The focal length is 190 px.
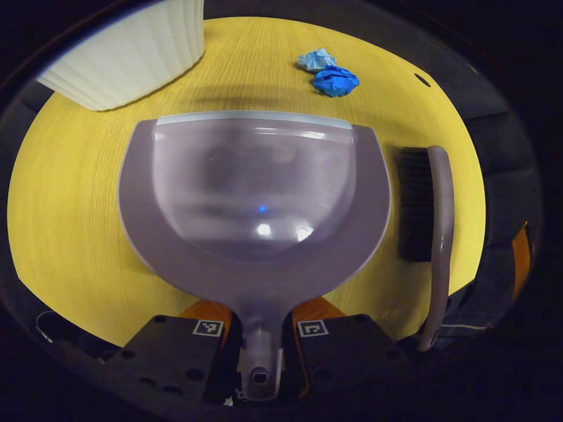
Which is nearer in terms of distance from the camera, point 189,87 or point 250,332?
point 250,332

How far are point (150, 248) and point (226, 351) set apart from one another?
9.6 cm

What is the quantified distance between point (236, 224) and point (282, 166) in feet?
0.233

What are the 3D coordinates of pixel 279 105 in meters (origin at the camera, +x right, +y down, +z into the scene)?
(0.001, -0.136, 0.181)

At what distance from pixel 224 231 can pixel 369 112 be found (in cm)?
24.9

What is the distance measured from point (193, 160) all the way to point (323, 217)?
13.1 cm

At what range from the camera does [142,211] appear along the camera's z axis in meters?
0.121

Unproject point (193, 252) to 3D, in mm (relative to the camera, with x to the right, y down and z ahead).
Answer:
(-71, 38, 136)

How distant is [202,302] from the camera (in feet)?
0.325

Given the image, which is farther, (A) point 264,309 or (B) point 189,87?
(B) point 189,87

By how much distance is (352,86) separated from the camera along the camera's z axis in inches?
6.50

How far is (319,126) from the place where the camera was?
164 mm

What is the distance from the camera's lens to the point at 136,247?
9.9 cm

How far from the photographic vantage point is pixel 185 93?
16.1 cm

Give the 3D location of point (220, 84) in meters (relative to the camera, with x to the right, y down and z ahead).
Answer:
(-0.068, -0.177, 0.170)

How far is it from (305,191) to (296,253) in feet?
0.201

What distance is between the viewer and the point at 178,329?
6.0 cm

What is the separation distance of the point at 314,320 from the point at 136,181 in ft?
0.568

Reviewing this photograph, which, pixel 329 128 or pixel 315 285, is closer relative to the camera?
pixel 315 285

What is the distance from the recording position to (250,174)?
0.159 meters

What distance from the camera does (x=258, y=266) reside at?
0.473 ft
